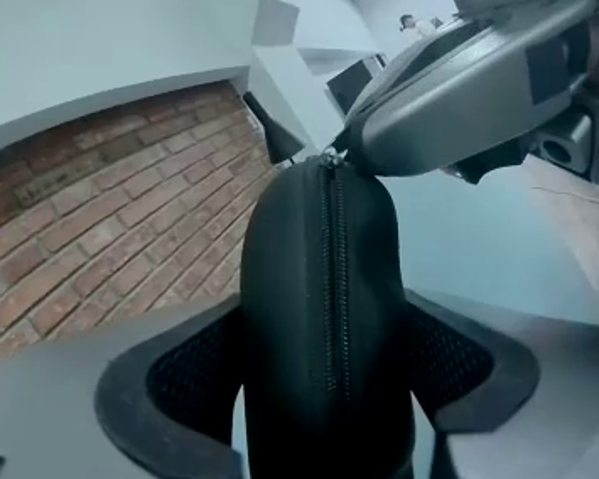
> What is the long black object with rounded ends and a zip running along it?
A zippered case
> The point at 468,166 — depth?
10.9 cm
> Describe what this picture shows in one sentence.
A gripper's two dark fingers hold a black zippered case, with a grey mechanical device at the upper right and a brick surface on the left.
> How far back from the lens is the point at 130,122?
65.3 cm
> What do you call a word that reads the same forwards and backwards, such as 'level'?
A palindrome
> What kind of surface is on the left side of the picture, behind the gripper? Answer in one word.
Brick
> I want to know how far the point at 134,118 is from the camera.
66.3 cm
